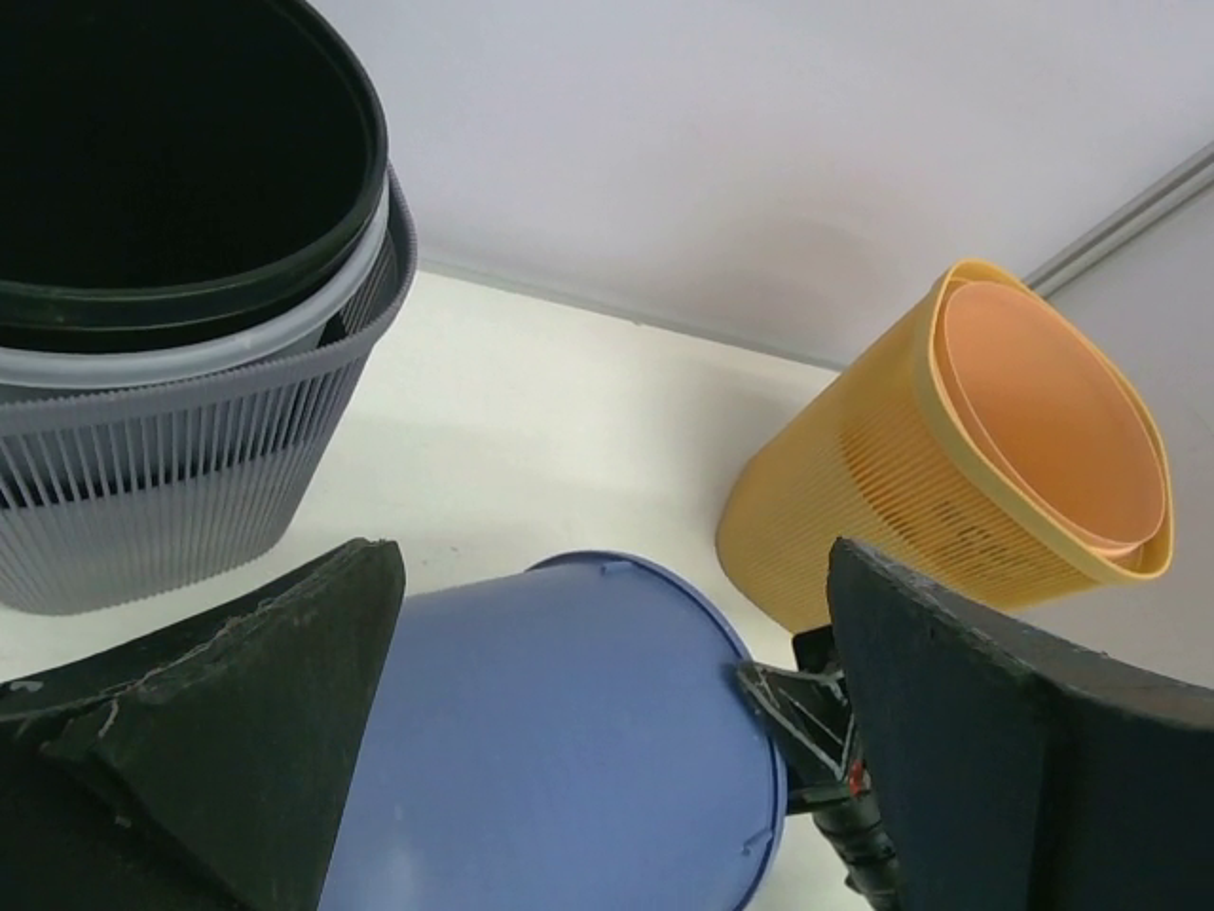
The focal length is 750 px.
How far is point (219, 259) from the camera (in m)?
0.43
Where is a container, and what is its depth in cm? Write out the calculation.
Pixel: (879, 465)
Edge pixels: (835, 382), (1042, 598)
Span in pixels = sqrt((1042 - 835)**2 + (598 - 382)**2) = 299 px
True span ~ 22.8 cm
Depth = focal length * true span / span in pixels = 750 * 22.8 / 299 = 57.2 cm
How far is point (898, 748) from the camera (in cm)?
11.2
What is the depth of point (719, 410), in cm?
83.1
